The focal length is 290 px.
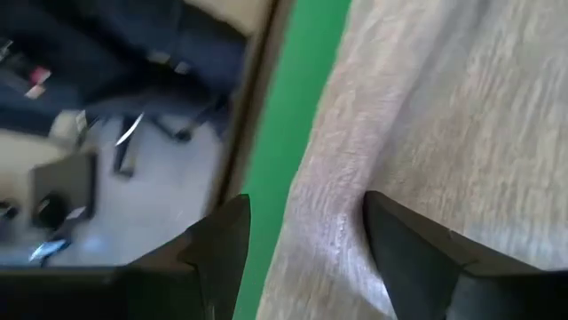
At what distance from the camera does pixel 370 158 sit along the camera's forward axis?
0.11 meters

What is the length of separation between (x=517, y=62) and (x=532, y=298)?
8.0 cm

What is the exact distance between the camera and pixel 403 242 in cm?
8.2

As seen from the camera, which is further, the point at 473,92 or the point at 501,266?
the point at 473,92

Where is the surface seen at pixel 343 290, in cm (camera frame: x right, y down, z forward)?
(2.3, 4.8, 10.8)

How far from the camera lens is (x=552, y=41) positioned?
8.9cm

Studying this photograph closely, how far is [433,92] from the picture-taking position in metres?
0.10

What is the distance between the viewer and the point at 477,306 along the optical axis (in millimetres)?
56

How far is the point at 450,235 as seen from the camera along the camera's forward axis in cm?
6.9

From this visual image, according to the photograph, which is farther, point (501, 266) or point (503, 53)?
point (503, 53)

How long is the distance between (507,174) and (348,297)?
0.07 meters

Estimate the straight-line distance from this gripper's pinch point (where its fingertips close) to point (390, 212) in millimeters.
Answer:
30

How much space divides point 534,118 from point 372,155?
1.98 inches

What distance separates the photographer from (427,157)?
0.10m

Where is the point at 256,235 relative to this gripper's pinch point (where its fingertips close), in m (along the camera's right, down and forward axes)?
(-0.023, 0.015, 0.022)

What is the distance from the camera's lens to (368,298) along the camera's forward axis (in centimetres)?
10.5

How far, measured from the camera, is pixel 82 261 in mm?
1496

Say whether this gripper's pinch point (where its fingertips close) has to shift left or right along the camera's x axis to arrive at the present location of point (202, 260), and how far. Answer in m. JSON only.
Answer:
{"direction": "left", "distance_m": 0.027}

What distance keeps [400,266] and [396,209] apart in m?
0.02

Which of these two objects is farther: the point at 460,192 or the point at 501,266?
the point at 460,192

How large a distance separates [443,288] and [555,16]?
0.09m

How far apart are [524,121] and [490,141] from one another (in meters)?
0.01

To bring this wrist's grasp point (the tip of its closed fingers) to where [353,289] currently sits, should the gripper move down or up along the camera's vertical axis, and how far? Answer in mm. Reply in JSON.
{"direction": "down", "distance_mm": 29}

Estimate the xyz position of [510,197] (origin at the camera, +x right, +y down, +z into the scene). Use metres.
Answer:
(0.071, 0.011, 0.089)

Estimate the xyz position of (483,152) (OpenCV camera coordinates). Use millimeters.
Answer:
(66, -3, 94)
